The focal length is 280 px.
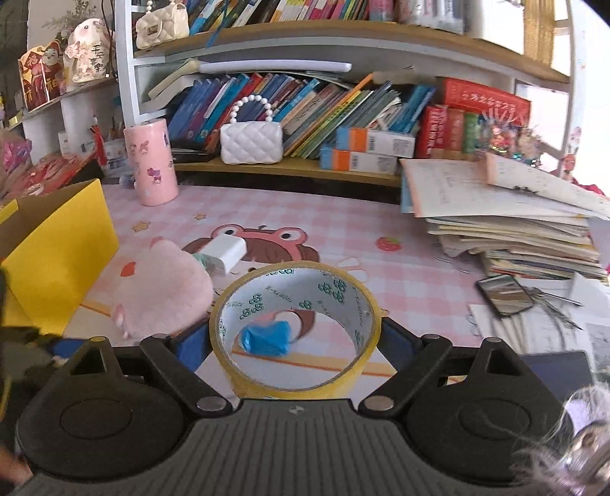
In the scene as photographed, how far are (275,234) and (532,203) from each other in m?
0.37

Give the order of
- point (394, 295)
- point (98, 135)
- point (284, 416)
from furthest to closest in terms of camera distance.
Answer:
point (98, 135) > point (394, 295) > point (284, 416)

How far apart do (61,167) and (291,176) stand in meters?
0.73

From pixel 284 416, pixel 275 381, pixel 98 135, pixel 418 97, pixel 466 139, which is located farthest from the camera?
pixel 98 135

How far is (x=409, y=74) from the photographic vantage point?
49.3 cm

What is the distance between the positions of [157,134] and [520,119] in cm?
73.7

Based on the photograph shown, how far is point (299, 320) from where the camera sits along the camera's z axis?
28.4 centimetres

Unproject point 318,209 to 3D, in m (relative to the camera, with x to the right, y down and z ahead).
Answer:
(0.043, -0.074, 0.483)

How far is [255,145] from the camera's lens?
539 mm

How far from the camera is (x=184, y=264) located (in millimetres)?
244

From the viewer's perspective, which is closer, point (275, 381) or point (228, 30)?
point (275, 381)

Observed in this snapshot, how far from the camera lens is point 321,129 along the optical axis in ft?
1.79

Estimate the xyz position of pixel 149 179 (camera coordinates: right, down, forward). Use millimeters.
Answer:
(-277, -140, 485)

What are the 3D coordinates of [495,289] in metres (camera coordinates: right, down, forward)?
(0.255, 0.046, 0.294)

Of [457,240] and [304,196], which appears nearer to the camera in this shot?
[457,240]

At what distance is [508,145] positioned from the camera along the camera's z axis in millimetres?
402

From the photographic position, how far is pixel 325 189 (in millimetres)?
554

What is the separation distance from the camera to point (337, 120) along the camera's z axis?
1.730ft

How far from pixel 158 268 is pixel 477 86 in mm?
640

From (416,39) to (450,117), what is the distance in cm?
18.6

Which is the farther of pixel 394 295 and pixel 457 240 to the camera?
pixel 457 240

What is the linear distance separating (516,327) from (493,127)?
37.5 cm

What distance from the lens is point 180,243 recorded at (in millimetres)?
401
